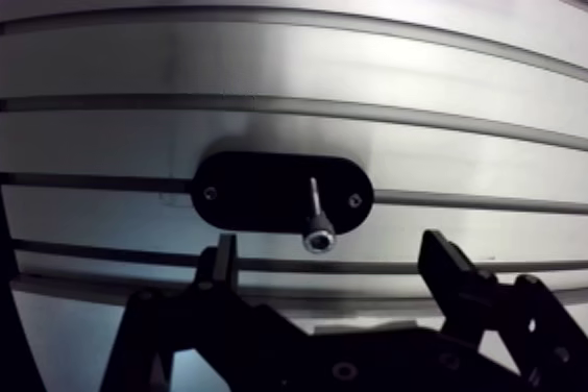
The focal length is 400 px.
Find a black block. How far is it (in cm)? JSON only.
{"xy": [259, 193], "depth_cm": 21.9}
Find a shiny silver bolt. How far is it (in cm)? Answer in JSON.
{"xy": [316, 224], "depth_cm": 18.8}
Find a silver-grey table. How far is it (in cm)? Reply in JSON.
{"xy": [342, 64], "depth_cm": 20.7}
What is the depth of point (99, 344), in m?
0.263
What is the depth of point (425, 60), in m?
0.205
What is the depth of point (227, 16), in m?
0.202
